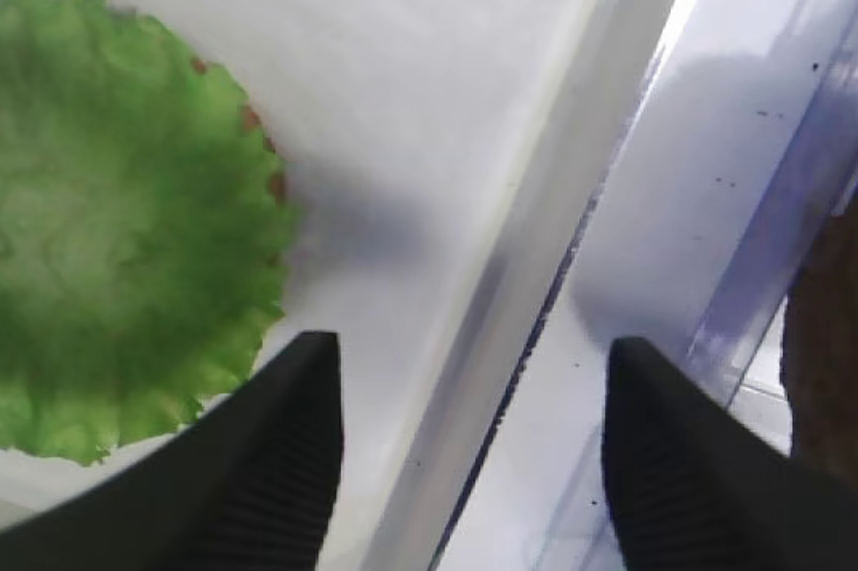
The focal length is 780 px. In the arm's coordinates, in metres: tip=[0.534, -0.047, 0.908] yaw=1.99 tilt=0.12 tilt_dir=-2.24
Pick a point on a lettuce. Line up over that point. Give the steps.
Lettuce: pixel (130, 232)
Spot straight below the gripper: (499, 220)
Gap right in the image: about -0.088 m
Gap up in the image: about 0.002 m
Image right, in the arm's axes = (cos(yaw), sin(yaw)) = (cos(1.99), sin(1.99)) = (-0.407, 0.913)
Image up, in the arm's axes = (-sin(yaw), cos(yaw)) = (-0.913, -0.407)
Move = gap right * image right + gap up * image up = -0.088 * (-0.407, 0.913) + 0.002 * (-0.913, -0.407) = (0.034, -0.081) m
Target = tip + move = (0.534, -0.047) + (0.034, -0.081) = (0.568, -0.128) m
Distance to move = sqrt(0.034^2 + (-0.081)^2) = 0.088 m
Lined up already (within 0.02 m)? 0.088 >= 0.02, so no
